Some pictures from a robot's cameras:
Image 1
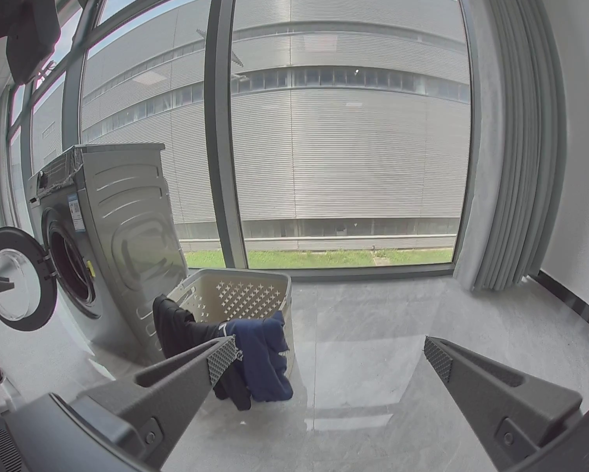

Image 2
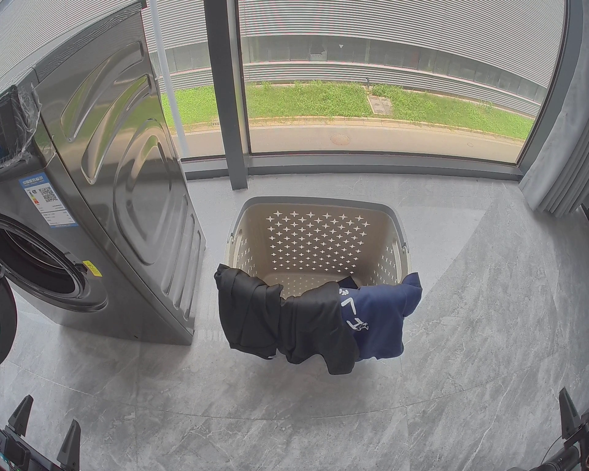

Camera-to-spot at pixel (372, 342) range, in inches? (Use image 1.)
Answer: About 29.8 in
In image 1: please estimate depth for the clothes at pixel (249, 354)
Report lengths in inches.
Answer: About 17.5 in
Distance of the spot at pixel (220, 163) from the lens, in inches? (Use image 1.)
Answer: About 39.2 in
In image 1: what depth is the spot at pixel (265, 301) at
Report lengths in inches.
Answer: About 28.9 in
